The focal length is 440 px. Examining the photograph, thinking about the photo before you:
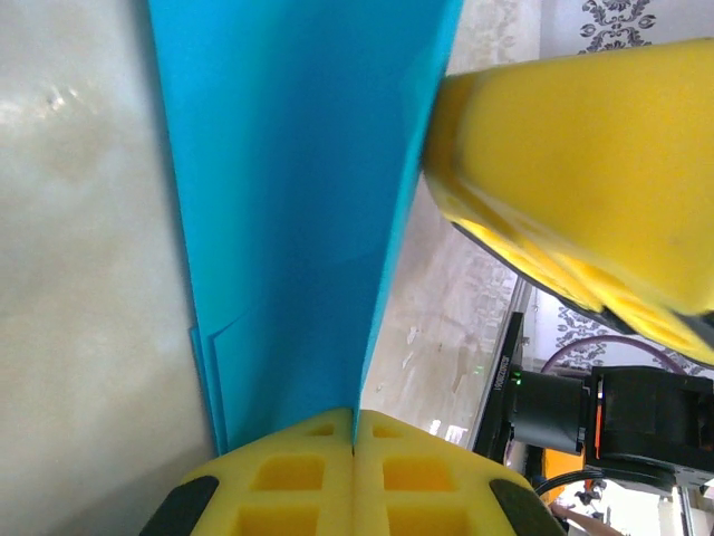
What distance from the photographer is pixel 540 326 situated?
2.271 feet

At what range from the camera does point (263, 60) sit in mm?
64

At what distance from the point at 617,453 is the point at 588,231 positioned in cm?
33.5

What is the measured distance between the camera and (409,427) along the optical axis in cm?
8.2

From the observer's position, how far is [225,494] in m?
0.060

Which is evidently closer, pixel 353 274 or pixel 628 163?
pixel 628 163

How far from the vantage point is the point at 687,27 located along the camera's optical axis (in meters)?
0.450

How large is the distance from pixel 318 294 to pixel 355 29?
0.144ft

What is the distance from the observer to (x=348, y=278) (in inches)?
3.13

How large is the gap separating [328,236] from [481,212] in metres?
0.026

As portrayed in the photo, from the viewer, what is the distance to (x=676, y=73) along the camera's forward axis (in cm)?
4.9

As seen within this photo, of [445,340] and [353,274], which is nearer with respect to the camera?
[353,274]

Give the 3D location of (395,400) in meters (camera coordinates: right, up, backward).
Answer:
(0.016, -0.046, -0.158)

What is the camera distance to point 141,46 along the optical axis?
0.058 metres

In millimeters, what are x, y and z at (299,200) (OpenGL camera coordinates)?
(-9, 12, -75)

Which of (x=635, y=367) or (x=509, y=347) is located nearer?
(x=635, y=367)

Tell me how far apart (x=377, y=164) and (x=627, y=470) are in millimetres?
354

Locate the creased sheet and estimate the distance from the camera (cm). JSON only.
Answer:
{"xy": [290, 201], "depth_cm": 7.5}
